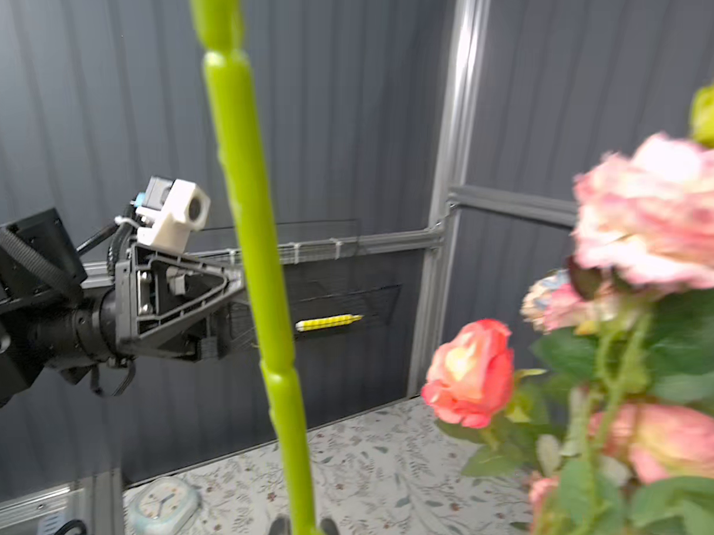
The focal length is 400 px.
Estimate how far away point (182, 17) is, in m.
0.572
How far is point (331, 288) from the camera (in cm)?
82.6
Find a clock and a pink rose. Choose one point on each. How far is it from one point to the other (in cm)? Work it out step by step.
Clock: pixel (164, 505), depth ≈ 65.5 cm
Pink rose: pixel (688, 214), depth ≈ 14.6 cm
Difference in the image plane ≈ 50.0 cm
Depth difference = 65.5 - 14.6 = 50.9 cm
Total distance = sqrt(difference in the image plane^2 + depth difference^2) = sqrt(50.0^2 + 50.9^2) = 71.3 cm
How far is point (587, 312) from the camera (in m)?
0.207
